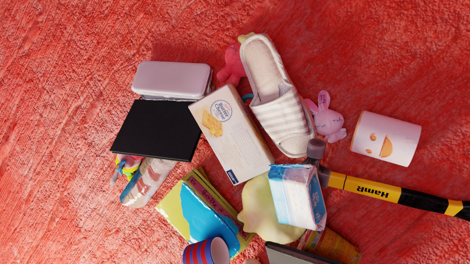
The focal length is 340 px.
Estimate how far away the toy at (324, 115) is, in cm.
69.1
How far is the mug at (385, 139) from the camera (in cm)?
63.1
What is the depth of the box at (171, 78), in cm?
82.9
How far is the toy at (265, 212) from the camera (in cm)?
75.6
